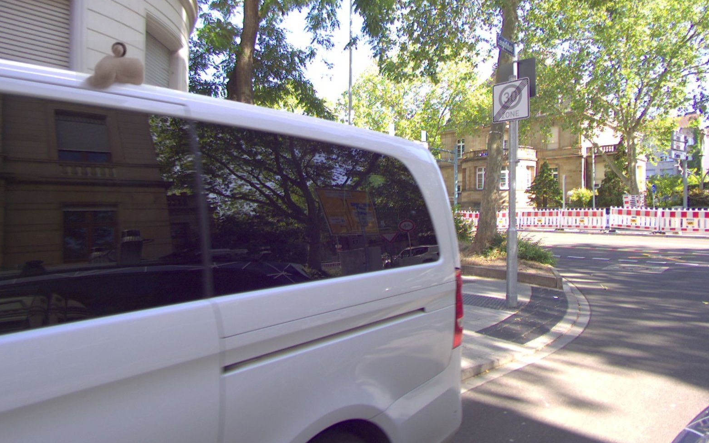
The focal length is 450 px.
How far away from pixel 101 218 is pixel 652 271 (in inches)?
479

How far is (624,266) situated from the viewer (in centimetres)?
1159

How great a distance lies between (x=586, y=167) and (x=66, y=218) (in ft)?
164

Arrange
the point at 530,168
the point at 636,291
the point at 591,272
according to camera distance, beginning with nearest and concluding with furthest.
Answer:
1. the point at 636,291
2. the point at 591,272
3. the point at 530,168

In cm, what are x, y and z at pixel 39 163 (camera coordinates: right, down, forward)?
(-76, -14, 106)

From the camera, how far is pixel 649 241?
1762 cm

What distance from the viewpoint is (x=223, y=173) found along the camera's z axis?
1.39 metres

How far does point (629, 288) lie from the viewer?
8.61 meters

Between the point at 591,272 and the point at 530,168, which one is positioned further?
the point at 530,168

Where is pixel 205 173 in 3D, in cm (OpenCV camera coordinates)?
(-46, -14, 137)

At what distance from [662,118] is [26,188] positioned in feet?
146

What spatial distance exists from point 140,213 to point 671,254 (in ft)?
52.6

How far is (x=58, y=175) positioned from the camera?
3.55ft

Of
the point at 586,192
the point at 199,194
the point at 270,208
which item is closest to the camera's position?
the point at 199,194

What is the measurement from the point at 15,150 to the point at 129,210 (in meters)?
0.30

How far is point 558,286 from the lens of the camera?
881 cm

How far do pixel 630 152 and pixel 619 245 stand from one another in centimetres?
2666

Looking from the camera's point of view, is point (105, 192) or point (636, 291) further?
point (636, 291)

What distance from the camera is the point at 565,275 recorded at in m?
9.70

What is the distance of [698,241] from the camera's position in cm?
1727

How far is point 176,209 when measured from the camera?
1241 millimetres

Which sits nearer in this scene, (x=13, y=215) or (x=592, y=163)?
(x=13, y=215)

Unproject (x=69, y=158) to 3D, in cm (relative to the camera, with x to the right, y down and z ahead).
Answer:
(-74, -16, 114)
